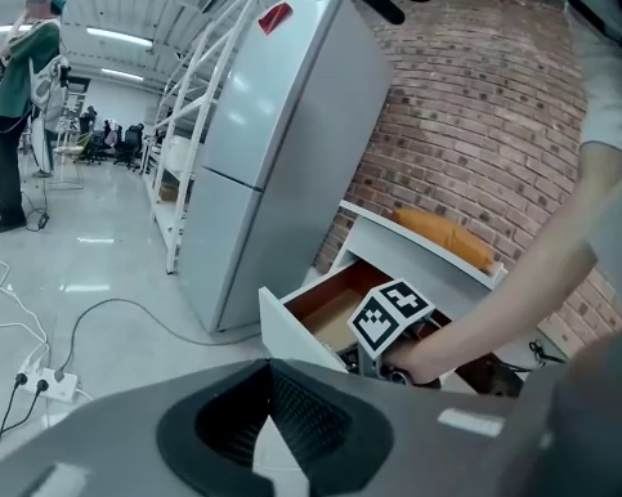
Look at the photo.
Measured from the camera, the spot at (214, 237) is 0.68 metres away.
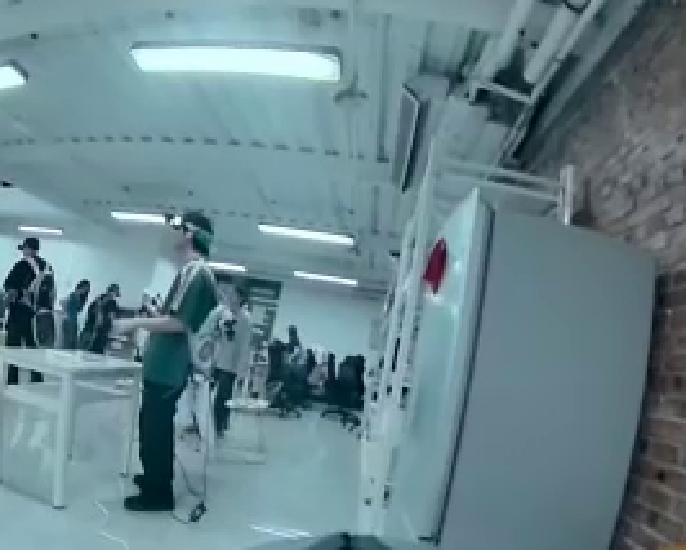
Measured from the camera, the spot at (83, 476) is 2.02 metres away.
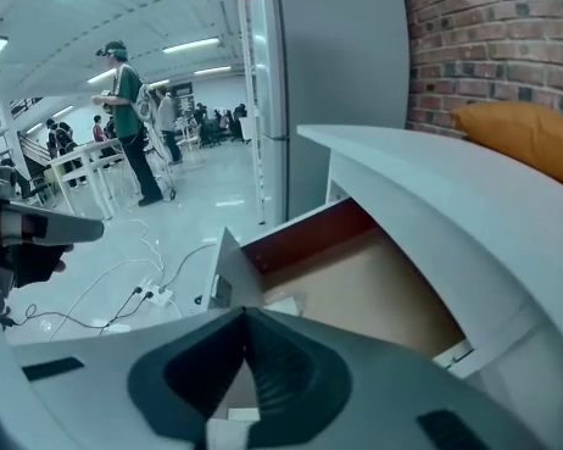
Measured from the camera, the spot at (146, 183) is 1.58 metres away.
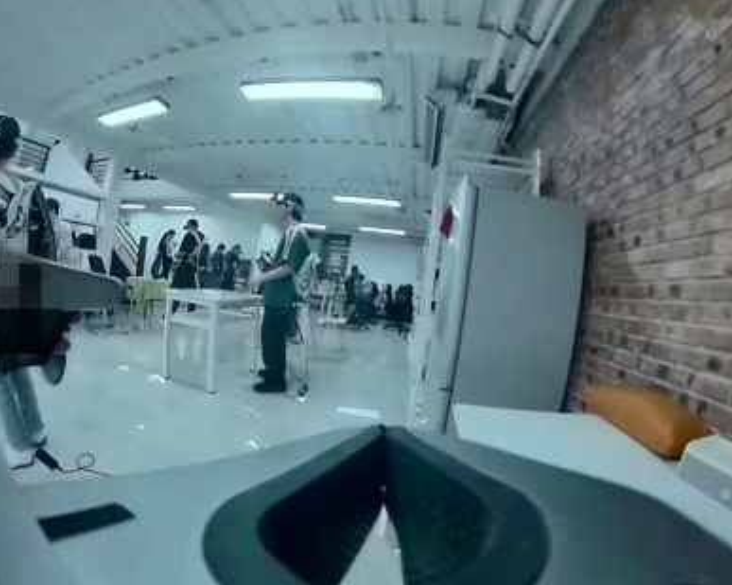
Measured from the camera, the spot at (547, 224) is 0.98 metres away.
